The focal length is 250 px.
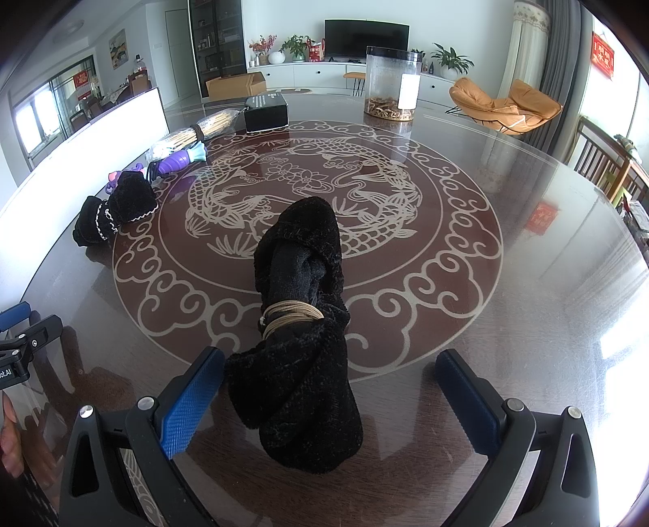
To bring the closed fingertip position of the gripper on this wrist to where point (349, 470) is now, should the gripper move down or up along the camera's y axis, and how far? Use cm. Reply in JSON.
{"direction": "down", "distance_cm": 4.7}

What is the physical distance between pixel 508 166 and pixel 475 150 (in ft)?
0.18

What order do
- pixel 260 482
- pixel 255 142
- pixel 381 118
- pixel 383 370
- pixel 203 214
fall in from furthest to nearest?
pixel 381 118, pixel 255 142, pixel 203 214, pixel 383 370, pixel 260 482

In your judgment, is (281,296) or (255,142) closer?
(281,296)

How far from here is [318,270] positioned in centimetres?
10.1

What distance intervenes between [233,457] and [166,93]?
479.7 cm

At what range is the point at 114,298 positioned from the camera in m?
0.13

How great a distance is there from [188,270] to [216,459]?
0.12 m

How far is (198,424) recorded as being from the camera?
0.09m

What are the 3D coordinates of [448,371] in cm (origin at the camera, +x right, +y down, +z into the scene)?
(5.2, 4.1, 9.4)

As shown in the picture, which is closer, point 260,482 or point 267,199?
point 260,482

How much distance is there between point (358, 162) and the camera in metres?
0.23

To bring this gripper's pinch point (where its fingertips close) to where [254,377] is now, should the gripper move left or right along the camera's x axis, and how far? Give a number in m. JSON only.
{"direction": "left", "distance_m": 0.022}

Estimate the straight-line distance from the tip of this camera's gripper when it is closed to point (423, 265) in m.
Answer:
0.08

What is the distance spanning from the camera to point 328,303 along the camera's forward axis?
0.11 m

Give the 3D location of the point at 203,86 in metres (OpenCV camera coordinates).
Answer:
(-1.682, -2.582, 2.299)

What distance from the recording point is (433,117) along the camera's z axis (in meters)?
0.36

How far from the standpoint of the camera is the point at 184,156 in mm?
219

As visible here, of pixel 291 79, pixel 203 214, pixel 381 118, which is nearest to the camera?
pixel 203 214

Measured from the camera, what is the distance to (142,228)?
0.18m

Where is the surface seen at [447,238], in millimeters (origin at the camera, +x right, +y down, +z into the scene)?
(86, -28, 166)

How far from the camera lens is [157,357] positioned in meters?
0.11

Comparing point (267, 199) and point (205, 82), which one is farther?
point (205, 82)

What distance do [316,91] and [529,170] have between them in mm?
2714

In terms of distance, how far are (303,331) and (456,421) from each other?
0.294 ft

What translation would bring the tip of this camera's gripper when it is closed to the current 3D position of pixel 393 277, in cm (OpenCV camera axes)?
(3.8, -3.7, 1.6)

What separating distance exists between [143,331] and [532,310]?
0.26 m
